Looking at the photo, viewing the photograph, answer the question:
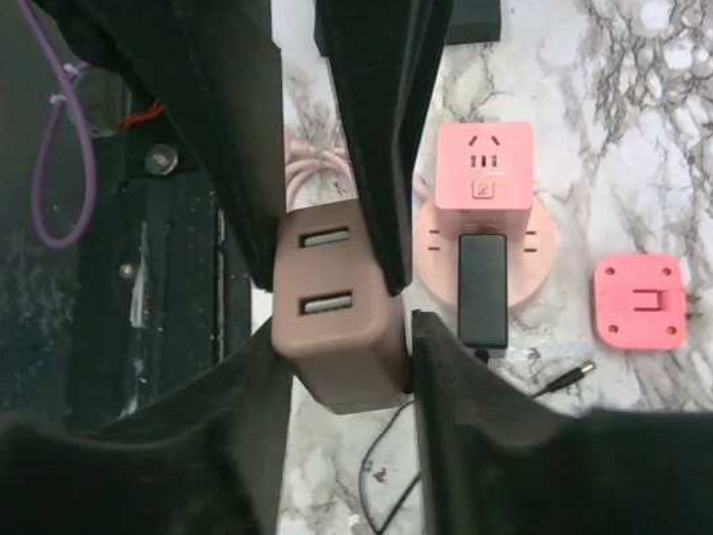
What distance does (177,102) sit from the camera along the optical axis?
9.8 centimetres

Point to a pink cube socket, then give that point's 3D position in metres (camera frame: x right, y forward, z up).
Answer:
(483,169), at (0.078, 0.317, 0.060)

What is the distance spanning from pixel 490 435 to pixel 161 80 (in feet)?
0.265

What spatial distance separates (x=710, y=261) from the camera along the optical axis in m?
0.356

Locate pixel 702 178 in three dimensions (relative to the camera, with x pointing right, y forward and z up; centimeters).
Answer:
(25.8, 37.3, 6.6)

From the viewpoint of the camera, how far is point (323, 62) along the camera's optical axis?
470mm

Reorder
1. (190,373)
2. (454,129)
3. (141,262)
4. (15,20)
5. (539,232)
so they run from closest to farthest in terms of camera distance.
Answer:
(454,129), (539,232), (190,373), (141,262), (15,20)

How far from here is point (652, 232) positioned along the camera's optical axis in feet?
1.214

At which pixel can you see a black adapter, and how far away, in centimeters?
(483,285), 31.3 centimeters

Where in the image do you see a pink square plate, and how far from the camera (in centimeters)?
[638,301], 34.3 centimeters

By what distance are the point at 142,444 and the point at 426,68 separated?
10.5cm

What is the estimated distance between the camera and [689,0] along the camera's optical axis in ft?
1.353

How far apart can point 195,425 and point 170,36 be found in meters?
0.064

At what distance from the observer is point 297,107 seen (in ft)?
1.517

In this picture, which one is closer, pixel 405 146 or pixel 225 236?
pixel 405 146

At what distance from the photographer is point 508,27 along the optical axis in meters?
0.440

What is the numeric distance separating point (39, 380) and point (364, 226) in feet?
1.384

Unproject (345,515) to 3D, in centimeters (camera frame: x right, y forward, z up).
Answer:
(-0.7, 36.4, -17.1)

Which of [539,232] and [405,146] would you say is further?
[539,232]

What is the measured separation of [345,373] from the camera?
0.397ft
